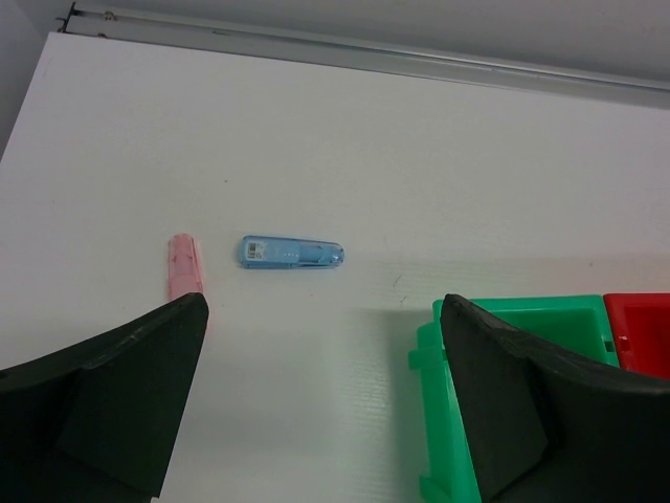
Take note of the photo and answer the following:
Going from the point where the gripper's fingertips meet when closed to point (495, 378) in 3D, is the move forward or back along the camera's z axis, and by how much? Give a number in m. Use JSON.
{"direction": "back", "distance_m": 0.051}

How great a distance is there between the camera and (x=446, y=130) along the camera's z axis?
39.4cm

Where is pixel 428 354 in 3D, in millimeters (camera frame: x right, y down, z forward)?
(62, 67, 279)

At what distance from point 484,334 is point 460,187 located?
0.29 meters

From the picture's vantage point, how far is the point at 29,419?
6.5cm

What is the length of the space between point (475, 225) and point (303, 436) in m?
0.23

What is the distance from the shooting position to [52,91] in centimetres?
37.2

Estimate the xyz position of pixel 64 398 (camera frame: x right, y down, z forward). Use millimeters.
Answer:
(-49, 26, 73)

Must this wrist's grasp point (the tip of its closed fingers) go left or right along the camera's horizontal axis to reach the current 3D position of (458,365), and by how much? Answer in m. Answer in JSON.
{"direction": "right", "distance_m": 0.044}

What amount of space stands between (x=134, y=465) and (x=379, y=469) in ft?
0.79

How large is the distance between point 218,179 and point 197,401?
7.25 inches

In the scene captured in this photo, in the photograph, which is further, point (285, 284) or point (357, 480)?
point (285, 284)

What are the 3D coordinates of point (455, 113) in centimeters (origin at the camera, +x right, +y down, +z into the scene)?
(11.6, -14.1, 40.1)

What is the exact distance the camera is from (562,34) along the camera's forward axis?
43.1cm

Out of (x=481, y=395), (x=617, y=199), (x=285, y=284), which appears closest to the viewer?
(x=481, y=395)

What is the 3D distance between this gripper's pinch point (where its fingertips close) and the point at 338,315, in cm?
18.4

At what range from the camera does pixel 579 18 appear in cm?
41.4

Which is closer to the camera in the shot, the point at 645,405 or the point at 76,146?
the point at 645,405

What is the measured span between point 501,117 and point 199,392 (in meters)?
0.37

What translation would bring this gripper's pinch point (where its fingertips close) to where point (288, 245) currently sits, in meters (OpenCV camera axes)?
(-0.034, -0.025, 0.182)

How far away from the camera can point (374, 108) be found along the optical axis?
395mm

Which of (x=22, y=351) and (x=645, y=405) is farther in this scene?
(x=22, y=351)

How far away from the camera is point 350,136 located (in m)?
0.38

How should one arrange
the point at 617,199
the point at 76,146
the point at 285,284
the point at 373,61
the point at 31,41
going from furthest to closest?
1. the point at 31,41
2. the point at 373,61
3. the point at 617,199
4. the point at 76,146
5. the point at 285,284

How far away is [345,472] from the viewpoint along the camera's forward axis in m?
0.30

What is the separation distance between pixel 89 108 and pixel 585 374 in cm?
43.2

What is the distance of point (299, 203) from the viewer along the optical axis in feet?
1.18
